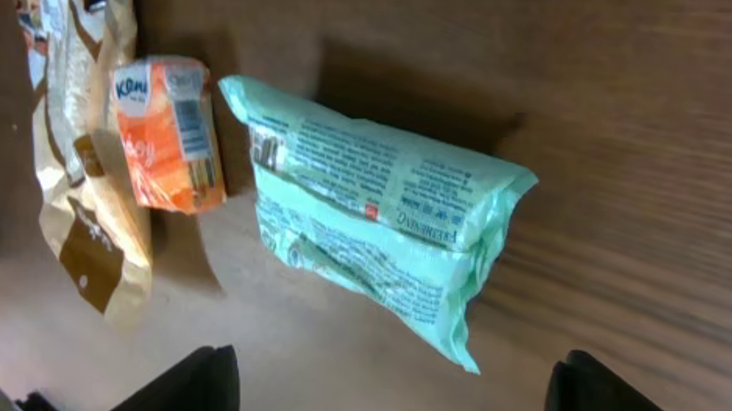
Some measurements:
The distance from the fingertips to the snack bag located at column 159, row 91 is 0.20 m.
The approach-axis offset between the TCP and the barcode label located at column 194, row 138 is 0.16 m.
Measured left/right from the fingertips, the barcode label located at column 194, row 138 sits 0.09 m to the left.
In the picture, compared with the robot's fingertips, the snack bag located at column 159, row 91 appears higher.
